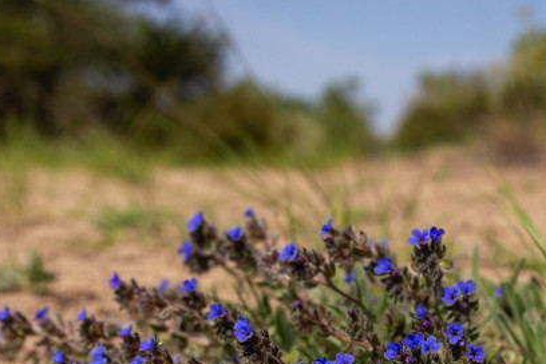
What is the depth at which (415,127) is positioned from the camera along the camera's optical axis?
10466 millimetres

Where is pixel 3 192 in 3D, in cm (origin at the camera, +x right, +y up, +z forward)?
(-151, -8, 489)

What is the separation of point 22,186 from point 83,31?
6.13 metres

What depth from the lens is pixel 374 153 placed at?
9319 mm

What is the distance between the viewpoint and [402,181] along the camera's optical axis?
19.6 feet

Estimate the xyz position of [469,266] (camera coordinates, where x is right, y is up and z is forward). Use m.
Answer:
(0.75, -0.32, 2.95)

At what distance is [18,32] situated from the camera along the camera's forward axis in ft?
33.1

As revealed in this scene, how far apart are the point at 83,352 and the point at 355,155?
3124mm

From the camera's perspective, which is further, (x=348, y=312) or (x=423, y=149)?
(x=423, y=149)

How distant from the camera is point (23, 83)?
10396 millimetres

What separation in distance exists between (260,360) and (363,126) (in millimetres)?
7653

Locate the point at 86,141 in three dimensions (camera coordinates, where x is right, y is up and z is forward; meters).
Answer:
(-1.59, 0.33, 7.41)

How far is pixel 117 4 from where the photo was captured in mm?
11817

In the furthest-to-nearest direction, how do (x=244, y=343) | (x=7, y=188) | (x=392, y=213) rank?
(x=7, y=188) > (x=392, y=213) > (x=244, y=343)

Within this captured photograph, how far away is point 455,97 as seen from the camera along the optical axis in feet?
37.8

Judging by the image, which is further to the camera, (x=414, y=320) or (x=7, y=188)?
(x=7, y=188)

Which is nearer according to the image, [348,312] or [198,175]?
[348,312]

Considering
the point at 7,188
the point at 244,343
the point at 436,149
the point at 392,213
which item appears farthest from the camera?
the point at 436,149

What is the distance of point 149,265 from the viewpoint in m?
3.36

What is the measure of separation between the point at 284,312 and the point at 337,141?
4005 mm

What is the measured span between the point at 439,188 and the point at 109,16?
23.4ft

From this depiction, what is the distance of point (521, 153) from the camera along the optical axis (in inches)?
304

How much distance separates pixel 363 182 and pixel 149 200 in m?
1.51
